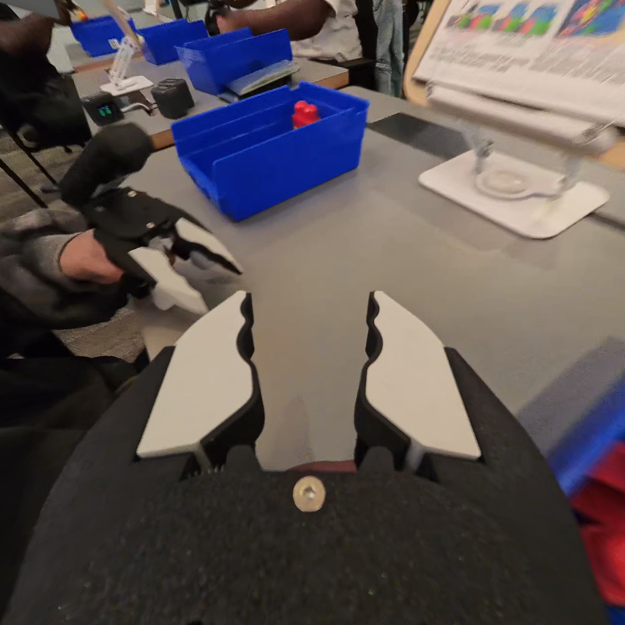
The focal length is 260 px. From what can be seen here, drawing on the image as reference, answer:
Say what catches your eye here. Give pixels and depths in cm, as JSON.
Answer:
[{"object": "blue bin", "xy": [270, 169], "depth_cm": 40.6}]

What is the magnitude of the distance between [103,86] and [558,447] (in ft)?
5.407

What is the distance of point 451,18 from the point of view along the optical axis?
0.326m

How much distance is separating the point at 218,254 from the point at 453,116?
1.155 ft

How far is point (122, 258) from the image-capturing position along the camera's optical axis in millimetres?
252

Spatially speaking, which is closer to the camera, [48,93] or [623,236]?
[623,236]

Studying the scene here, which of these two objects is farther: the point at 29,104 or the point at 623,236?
the point at 29,104

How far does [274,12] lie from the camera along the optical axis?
0.899 meters

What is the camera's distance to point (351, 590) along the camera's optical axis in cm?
3.9

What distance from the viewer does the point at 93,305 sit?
0.349 metres

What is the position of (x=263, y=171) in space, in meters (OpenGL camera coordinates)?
(-0.075, 0.216, -0.402)

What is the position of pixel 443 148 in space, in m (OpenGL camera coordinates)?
(0.260, 0.326, -0.521)

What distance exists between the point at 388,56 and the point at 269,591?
1611 mm

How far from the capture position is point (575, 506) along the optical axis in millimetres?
170

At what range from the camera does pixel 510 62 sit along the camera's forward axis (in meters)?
0.286

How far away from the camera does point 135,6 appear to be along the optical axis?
2.843 metres

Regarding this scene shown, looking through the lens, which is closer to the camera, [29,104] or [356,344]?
[356,344]

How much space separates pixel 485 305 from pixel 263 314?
0.842ft
